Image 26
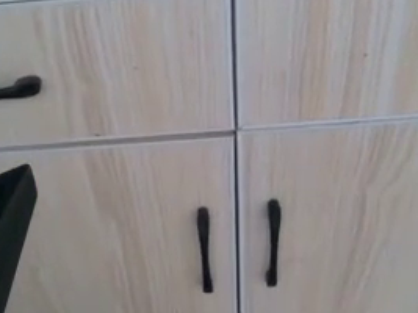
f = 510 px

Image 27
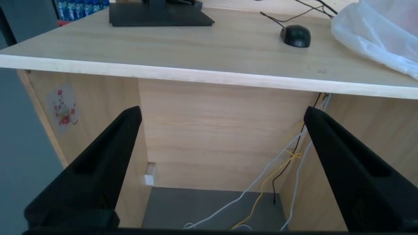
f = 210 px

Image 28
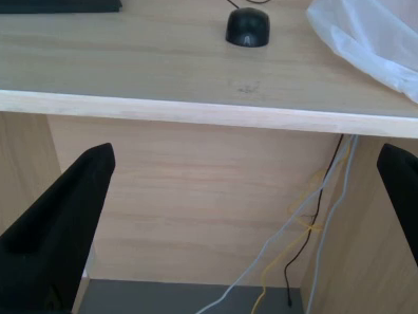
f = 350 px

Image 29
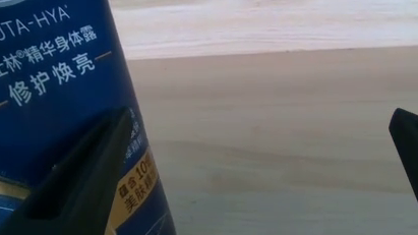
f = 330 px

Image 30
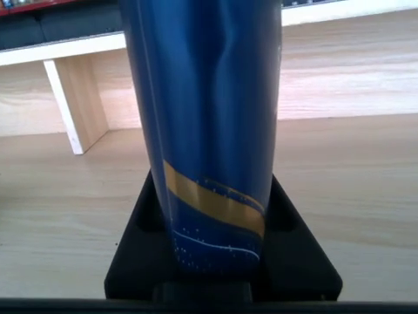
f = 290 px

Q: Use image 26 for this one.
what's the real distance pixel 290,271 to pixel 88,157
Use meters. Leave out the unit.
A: 0.277
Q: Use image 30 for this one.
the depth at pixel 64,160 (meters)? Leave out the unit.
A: 0.414
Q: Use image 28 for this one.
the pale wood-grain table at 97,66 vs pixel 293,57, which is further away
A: pixel 293,57
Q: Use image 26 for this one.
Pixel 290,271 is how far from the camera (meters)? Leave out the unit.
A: 0.600
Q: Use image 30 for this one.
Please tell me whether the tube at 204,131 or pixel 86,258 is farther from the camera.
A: pixel 86,258
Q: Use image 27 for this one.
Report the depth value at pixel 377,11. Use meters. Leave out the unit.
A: 0.340
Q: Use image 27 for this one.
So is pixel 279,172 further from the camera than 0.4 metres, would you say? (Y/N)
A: Y.
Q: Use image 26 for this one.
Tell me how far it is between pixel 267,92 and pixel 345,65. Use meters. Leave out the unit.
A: 0.067
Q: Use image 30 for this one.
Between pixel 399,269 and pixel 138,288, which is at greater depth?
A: pixel 399,269
